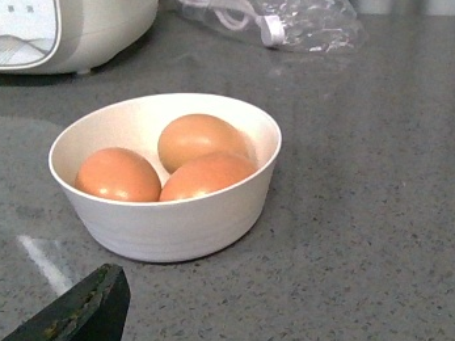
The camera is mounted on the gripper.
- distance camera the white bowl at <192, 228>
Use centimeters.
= 24.1
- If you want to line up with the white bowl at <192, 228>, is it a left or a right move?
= left
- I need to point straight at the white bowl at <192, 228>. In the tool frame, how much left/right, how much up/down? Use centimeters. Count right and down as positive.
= -5.3, 7.7
